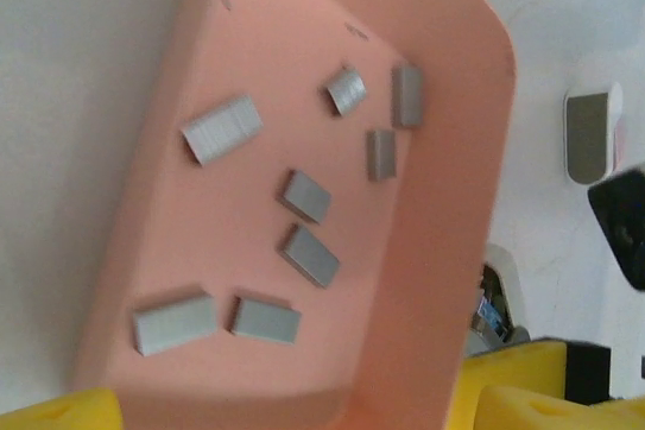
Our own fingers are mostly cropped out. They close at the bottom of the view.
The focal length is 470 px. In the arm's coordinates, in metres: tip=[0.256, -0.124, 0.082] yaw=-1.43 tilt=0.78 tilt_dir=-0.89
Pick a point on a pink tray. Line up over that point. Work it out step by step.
Pink tray: at (432, 343)
Spot straight below the gripper: (161, 338)
Gap right in the image ≈ 0.096 m
Gap up in the image ≈ -0.014 m
Image right, in the arm's axes = (cos(yaw), sin(yaw)) = (cos(-1.43), sin(-1.43)) = (0.140, -0.990)
Image up, in the arm's axes = (-sin(yaw), cos(yaw)) = (0.990, 0.140)
Move = gap right × image right + gap up × image up = 0.096 × (0.140, -0.990) + (-0.014) × (0.990, 0.140) = (0.000, -0.097) m
Goal = tip + move = (0.256, -0.124) + (0.000, -0.097) = (0.256, -0.221) m
Distance to move = √(0.000² + (-0.097)²) = 0.097 m
Lined up to begin with (within 0.02 m)? 0.097 ≥ 0.02, so no
